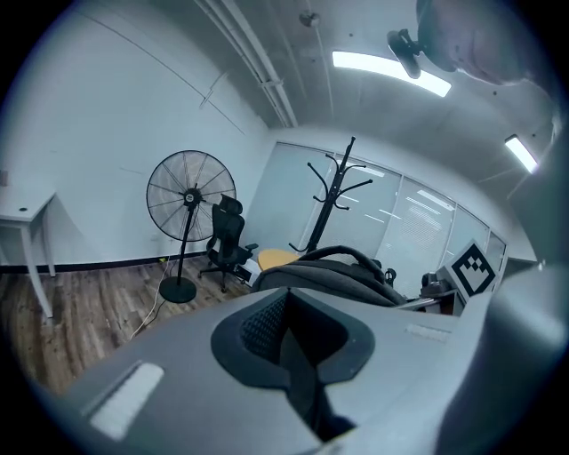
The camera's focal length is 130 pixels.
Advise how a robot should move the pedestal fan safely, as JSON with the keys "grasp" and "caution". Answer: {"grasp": "hold the upright pole below the fan head", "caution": "make sure the fan is off and keep its cord from snagging"}
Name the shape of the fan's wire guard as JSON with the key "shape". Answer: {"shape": "round"}
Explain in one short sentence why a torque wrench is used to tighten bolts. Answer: It lets you tighten a bolt to a set torque, so it's neither too loose nor overtightened.
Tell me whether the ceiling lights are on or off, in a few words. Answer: Switched on
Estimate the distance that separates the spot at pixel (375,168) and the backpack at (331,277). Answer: 2.2 m
